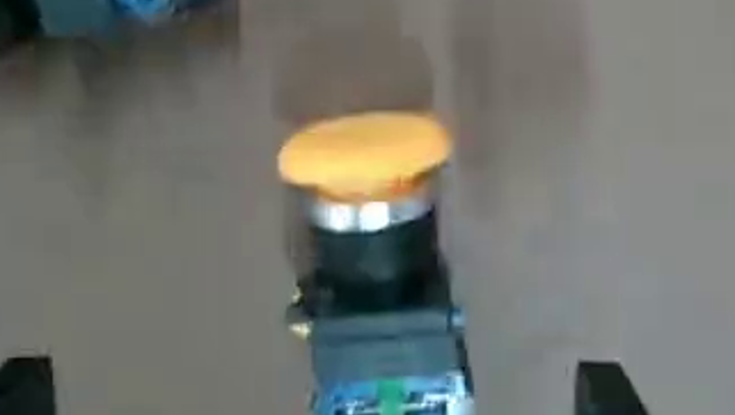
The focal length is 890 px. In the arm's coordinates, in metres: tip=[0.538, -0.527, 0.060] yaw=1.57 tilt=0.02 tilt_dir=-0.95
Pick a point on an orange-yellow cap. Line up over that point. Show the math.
Orange-yellow cap: at (372, 154)
Spot straight below the gripper: (332, 314)
Gap right in the picture ≈ 0.008 m
Gap up in the picture ≈ 0.033 m
Picture right, in the arm's axes = (cos(yaw), sin(yaw)) = (cos(1.57), sin(1.57)) = (0.001, 1.000)
Picture up, in the arm's axes = (-sin(yaw), cos(yaw)) = (-1.000, 0.001)
Move = gap right × picture right + gap up × picture up = 0.008 × (0.001, 1.000) + 0.033 × (-1.000, 0.001) = (-0.033, 0.008) m
Goal = tip + move = (0.538, -0.527) + (-0.033, 0.008) = (0.505, -0.519) m
Length of the move = √((-0.033)² + 0.008²) = 0.034 m
Lined up before moving (within 0.02 m)? 0.034 ≥ 0.02, so no
